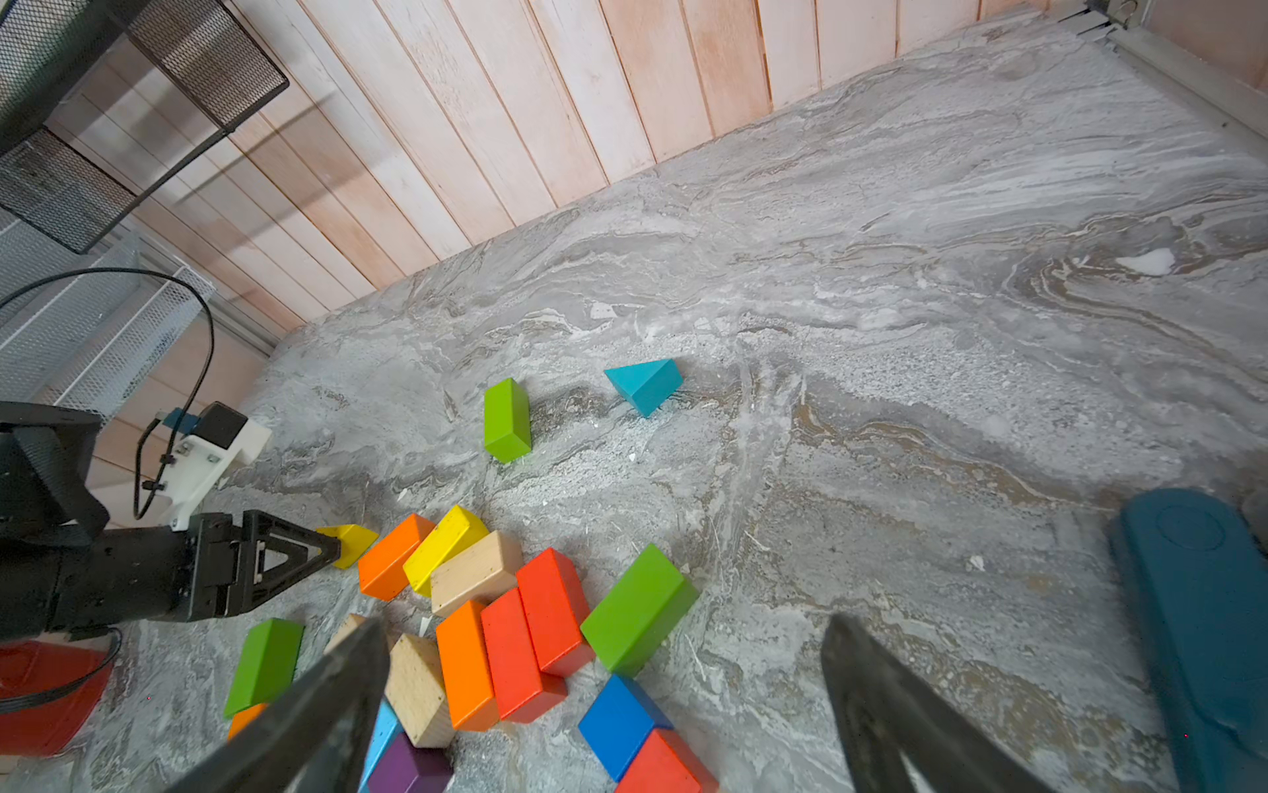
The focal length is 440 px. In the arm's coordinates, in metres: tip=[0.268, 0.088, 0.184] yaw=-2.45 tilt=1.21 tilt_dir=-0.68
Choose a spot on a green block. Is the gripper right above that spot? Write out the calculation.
Green block: at (627, 626)
Spot straight below the gripper: (774, 726)
Gap right in the image ~ -0.062 m
Gap up in the image ~ 0.041 m
Image right, in the arm's axes = (cos(yaw), sin(yaw)) = (cos(-2.45), sin(-2.45)) = (-0.770, -0.638)
Image up, in the arm's axes = (-sin(yaw), cos(yaw)) = (0.638, -0.770)
Move = gap right * image right + gap up * image up = -0.062 * (-0.770, -0.638) + 0.041 * (0.638, -0.770) = (0.074, 0.008) m
New position = tip + move = (0.268, 0.088) + (0.074, 0.008) = (0.342, 0.096) m
Distance to move = sqrt(0.074**2 + 0.008**2) = 0.074 m
Lined up (within 0.02 m)? 0.074 >= 0.02, so no
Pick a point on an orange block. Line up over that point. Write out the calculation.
Orange block: at (459, 634)
Spot straight below the gripper: (774, 726)
Gap right in the image ~ -0.178 m
Gap up in the image ~ 0.047 m
Image right, in the arm's axes = (cos(yaw), sin(yaw)) = (cos(-2.45), sin(-2.45)) = (-0.770, -0.638)
Image up, in the arm's axes = (-sin(yaw), cos(yaw)) = (0.638, -0.770)
Move = gap right * image right + gap up * image up = -0.178 * (-0.770, -0.638) + 0.047 * (0.638, -0.770) = (0.167, 0.077) m
New position = tip + move = (0.268, 0.088) + (0.167, 0.077) = (0.435, 0.165) m
Distance to move = sqrt(0.167**2 + 0.077**2) = 0.184 m
Lined up before moving (within 0.02 m)? 0.184 >= 0.02, so no
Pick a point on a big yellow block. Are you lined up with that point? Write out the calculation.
Big yellow block: at (459, 530)
Spot straight below the gripper: (774, 726)
Gap right in the image ~ -0.198 m
Gap up in the image ~ 0.116 m
Image right, in the arm's axes = (cos(yaw), sin(yaw)) = (cos(-2.45), sin(-2.45)) = (-0.770, -0.638)
Image up, in the arm's axes = (-sin(yaw), cos(yaw)) = (0.638, -0.770)
Move = gap right * image right + gap up * image up = -0.198 * (-0.770, -0.638) + 0.116 * (0.638, -0.770) = (0.226, 0.037) m
New position = tip + move = (0.268, 0.088) + (0.226, 0.037) = (0.494, 0.125) m
Distance to move = sqrt(0.226**2 + 0.037**2) = 0.229 m
Lined up (within 0.02 m)? 0.229 >= 0.02, so no
